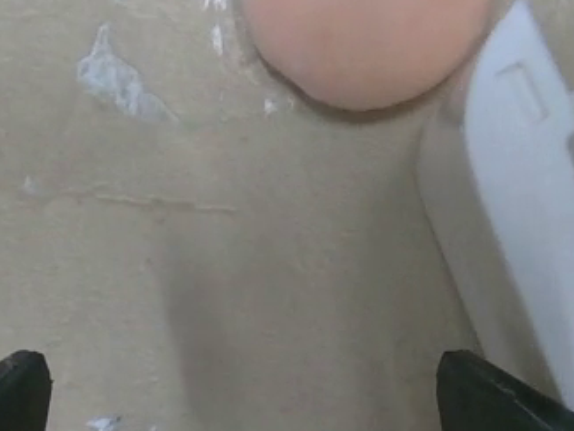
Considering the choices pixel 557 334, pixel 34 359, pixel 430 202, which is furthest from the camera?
pixel 430 202

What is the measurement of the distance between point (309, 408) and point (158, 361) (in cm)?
4.0

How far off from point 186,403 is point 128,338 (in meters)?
0.022

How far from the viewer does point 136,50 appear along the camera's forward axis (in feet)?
0.638

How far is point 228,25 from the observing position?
0.193 m

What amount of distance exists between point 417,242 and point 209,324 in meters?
0.055

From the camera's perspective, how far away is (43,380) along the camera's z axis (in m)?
0.142

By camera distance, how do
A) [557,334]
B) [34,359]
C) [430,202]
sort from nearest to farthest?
[557,334]
[34,359]
[430,202]

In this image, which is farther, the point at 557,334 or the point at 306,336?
the point at 306,336

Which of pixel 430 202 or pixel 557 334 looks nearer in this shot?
pixel 557 334

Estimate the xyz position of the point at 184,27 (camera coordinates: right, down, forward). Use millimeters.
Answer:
(-26, -46, 194)

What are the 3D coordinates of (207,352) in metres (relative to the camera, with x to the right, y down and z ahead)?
(-0.020, 0.035, 0.192)

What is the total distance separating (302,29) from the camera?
7.06 inches

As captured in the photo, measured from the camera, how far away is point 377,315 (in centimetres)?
18.9

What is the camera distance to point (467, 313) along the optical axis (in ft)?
0.605

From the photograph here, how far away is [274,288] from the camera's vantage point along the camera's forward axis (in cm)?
19.1

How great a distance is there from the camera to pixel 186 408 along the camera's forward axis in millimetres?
192

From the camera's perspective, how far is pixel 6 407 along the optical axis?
11.8 cm

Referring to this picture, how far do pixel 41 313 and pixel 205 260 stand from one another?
46 mm

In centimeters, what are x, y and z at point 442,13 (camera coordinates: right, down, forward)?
(3.4, -4.5, 17.7)

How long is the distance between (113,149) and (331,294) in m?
0.066

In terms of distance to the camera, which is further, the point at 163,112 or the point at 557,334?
the point at 163,112

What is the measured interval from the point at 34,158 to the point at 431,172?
100mm
